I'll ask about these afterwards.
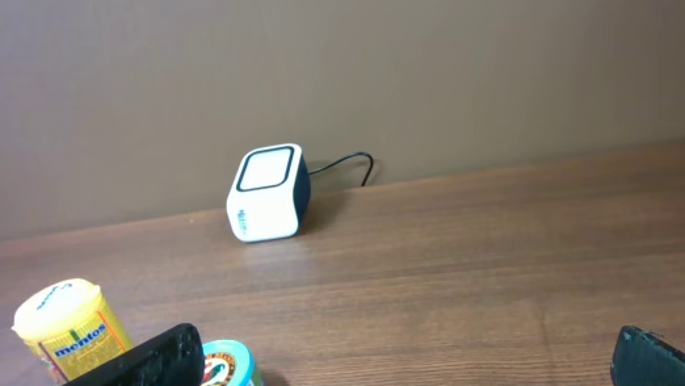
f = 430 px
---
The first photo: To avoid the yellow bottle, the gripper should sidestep right.
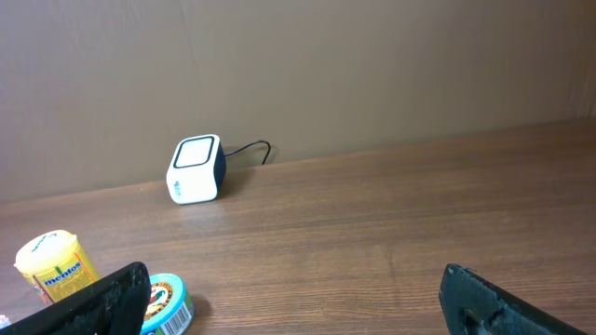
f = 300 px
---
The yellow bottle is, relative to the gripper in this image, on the left.
